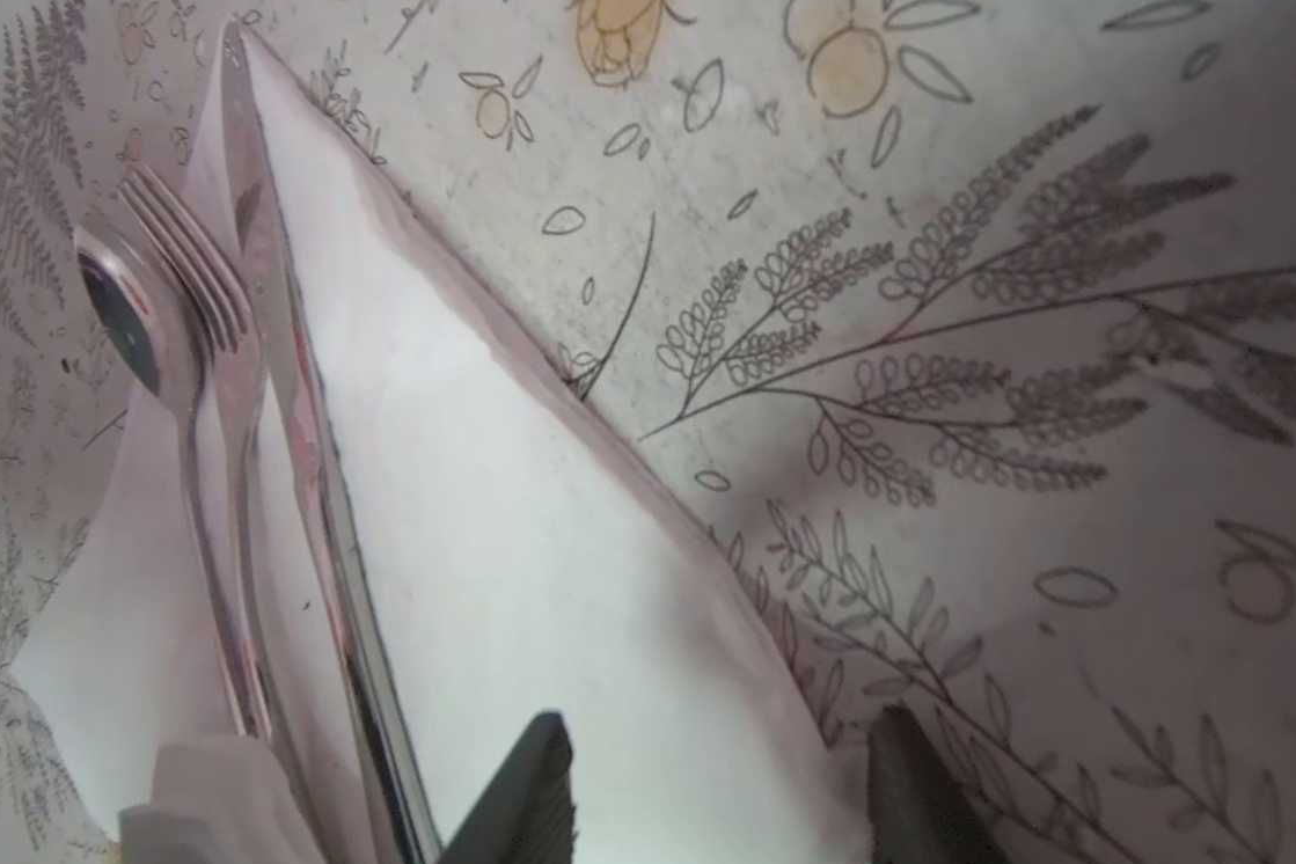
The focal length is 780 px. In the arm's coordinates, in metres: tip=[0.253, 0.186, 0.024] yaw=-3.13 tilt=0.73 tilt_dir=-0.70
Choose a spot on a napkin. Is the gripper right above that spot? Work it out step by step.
Napkin: at (553, 591)
Where the gripper would land: (768, 715)
Offset right in the picture ≈ -0.039 m
Offset up in the picture ≈ 0.008 m
Picture right, in the arm's axes = (cos(yaw), sin(yaw)) = (cos(-3.13), sin(-3.13)) = (-1.000, -0.012)
Picture up, in the arm's axes = (-sin(yaw), cos(yaw)) = (0.012, -1.000)
Move = offset right · picture right + offset up · picture up = -0.039 · (-1.000, -0.012) + 0.008 · (0.012, -1.000) = (0.039, -0.008) m
New position = tip + move = (0.253, 0.186) + (0.039, -0.008) = (0.292, 0.178) m
Length of the move = √(0.039² + (-0.008)²) = 0.040 m
Lined up (within 0.02 m)? 0.040 ≥ 0.02, so no
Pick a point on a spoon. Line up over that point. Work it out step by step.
Spoon: at (144, 312)
Where the gripper would land: (768, 715)
Offset right in the picture ≈ -0.155 m
Offset up in the picture ≈ 0.051 m
Picture right, in the arm's axes = (cos(yaw), sin(yaw)) = (cos(-3.13), sin(-3.13)) = (-1.000, -0.012)
Picture up, in the arm's axes = (-sin(yaw), cos(yaw)) = (0.012, -1.000)
Move = offset right · picture right + offset up · picture up = -0.155 · (-1.000, -0.012) + 0.051 · (0.012, -1.000) = (0.156, -0.049) m
New position = tip + move = (0.253, 0.186) + (0.156, -0.049) = (0.409, 0.137) m
Length of the move = √(0.156² + (-0.049)²) = 0.164 m
Already lined up (within 0.02 m)? 0.164 ≥ 0.02, so no
